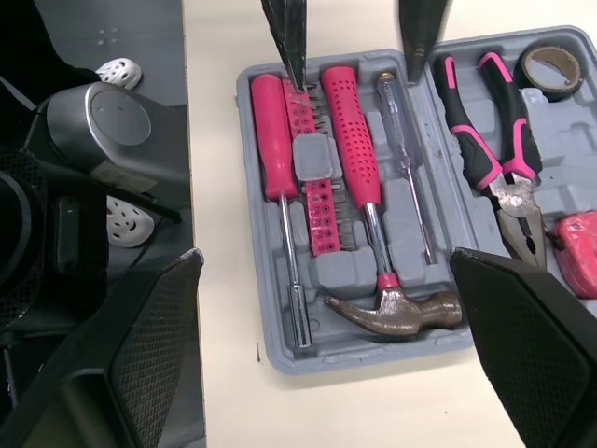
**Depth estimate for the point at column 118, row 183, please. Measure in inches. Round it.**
~14 in

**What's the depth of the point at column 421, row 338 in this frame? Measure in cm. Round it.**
~20 cm

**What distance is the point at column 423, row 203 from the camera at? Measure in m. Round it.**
~0.22 m

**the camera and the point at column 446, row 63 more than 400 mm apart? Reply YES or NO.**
NO

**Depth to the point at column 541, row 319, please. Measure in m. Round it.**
~0.06 m

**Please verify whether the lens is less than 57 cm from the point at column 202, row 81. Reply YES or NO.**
YES

